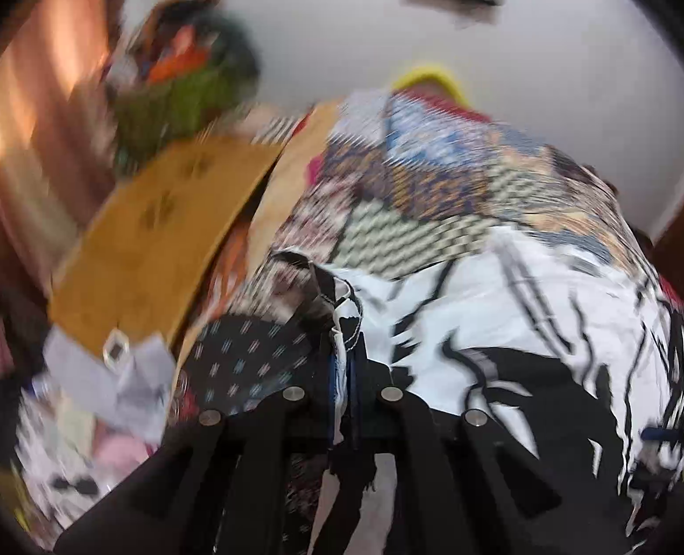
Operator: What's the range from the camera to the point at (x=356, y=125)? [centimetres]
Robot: 44 cm, roughly.
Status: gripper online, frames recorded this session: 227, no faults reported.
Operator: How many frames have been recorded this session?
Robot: The status reports 227 frames recorded this session.
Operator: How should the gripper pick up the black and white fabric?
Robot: Pinch a raised fold and lift slowly.
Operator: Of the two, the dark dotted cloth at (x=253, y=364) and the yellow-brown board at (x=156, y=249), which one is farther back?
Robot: The yellow-brown board is the more distant one.
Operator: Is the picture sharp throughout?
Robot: No, much of it is blurry.
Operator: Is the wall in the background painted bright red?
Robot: No, it is pale grey or white.
